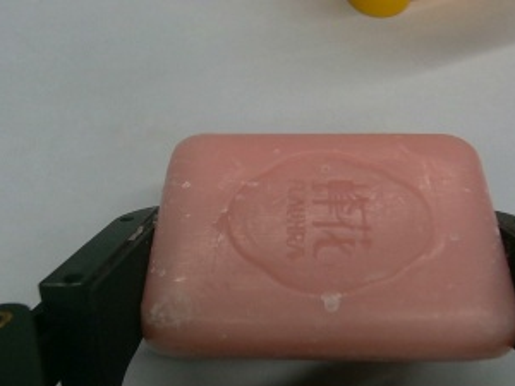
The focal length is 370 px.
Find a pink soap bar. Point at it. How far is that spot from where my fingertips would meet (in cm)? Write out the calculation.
Where the fingertips would meet: at (311, 230), depth: about 11.4 cm
Pink soap bar: at (328, 253), depth: about 7.5 cm
Ahead = object depth - fingertip depth = 7.5 - 11.4 = -3.9 cm
Right of the fingertips: about 0.0 cm
Down from the fingertips: about 0.2 cm
Straight-line distance = sqrt(ahead^2 + right^2 + down^2) = sqrt((-3.9)^2 + 0.0^2 + 0.2^2) = 3.9 cm
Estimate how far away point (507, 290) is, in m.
0.073
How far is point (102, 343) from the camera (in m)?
0.065
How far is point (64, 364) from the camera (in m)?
0.065
